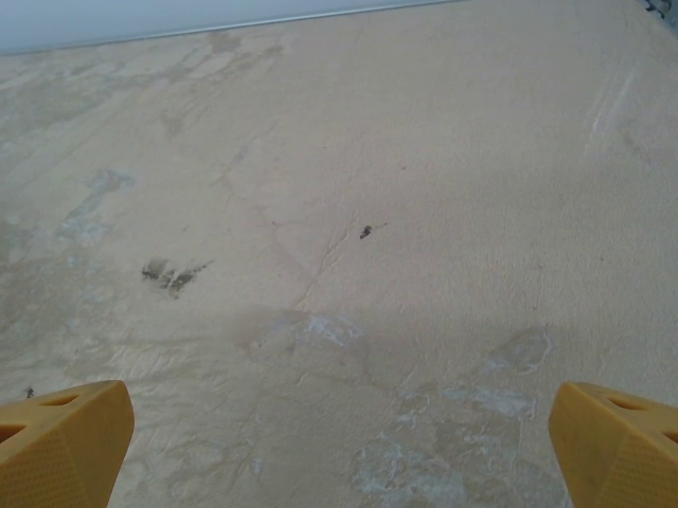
Tell me how far into the scene the spot at 286,378 sits, measured from the camera. In centimeters, please.
16.6
between the spot at 346,387 and the spot at 547,253 which is further from camera
spot at 547,253
Report the depth value at the spot at 564,348. In centimeters, please.
16.2
